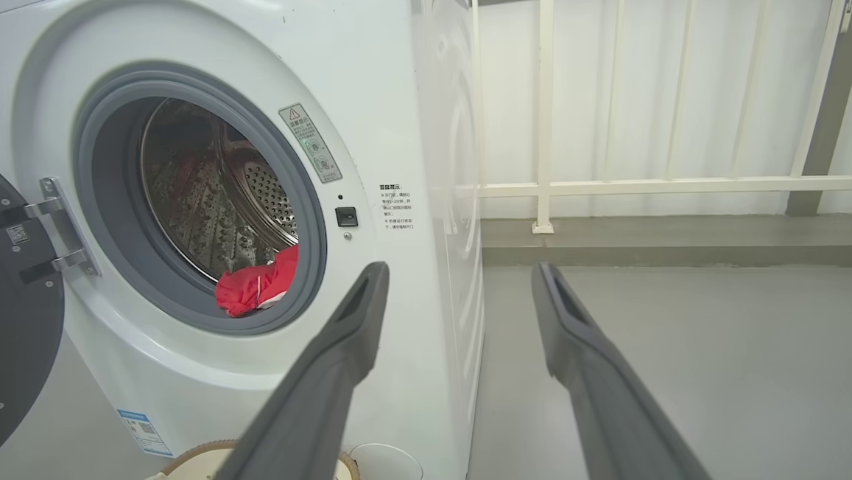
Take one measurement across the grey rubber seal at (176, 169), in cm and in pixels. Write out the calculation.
True size ≈ 33.6 cm
Endpoints: (108, 76), (287, 322)
Apparent size = √((287 - 108)² + (322 - 76)²) = 304 px
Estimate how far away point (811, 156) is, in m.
1.145
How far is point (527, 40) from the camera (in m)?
1.182
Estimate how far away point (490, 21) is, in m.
1.185
